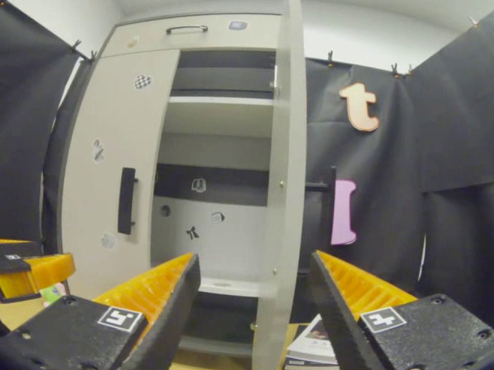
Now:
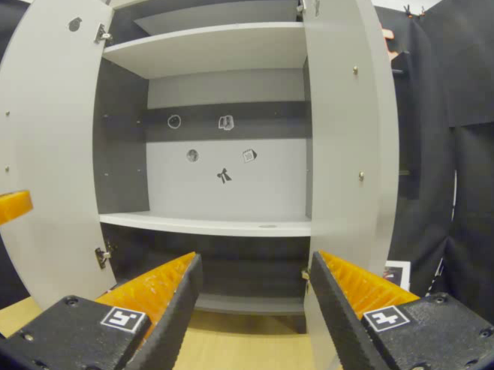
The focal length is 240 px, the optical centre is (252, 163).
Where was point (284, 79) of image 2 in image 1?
[254, 149]
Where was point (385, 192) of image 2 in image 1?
[281, 295]
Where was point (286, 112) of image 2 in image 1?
[252, 181]
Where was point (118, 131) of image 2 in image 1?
hidden
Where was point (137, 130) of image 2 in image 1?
hidden
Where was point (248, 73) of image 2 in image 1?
[223, 138]
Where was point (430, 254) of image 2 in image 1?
hidden
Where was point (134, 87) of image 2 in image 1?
hidden
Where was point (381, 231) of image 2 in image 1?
[278, 322]
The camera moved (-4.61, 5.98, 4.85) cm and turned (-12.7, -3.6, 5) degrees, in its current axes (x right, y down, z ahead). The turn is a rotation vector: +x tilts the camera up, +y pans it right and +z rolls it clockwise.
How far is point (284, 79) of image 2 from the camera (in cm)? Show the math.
In image 1: (254, 149)
Lens distortion: too large to triangulate
Depth ≈ 67.2 cm
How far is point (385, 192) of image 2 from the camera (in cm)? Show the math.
In image 1: (281, 295)
Lens distortion: too large to triangulate
Depth ≈ 14.7 cm
